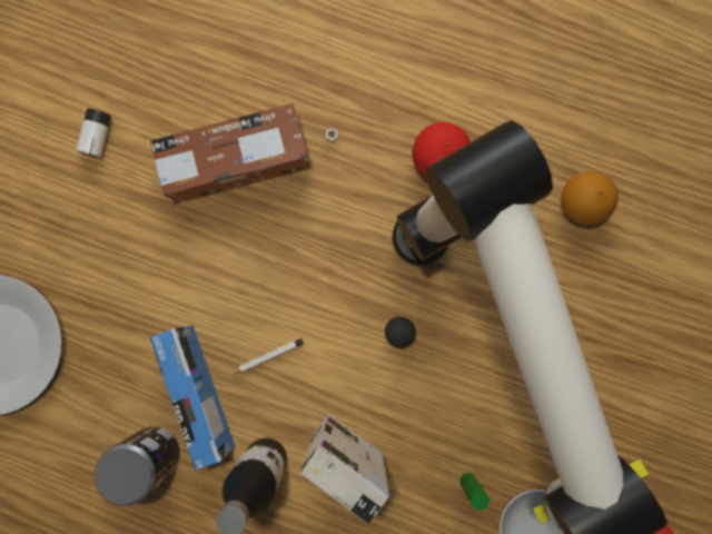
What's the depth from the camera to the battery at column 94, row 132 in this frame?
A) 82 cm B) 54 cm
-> A) 82 cm
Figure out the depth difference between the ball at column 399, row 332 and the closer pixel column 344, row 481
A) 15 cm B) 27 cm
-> A) 15 cm
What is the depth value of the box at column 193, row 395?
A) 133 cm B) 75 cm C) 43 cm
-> B) 75 cm
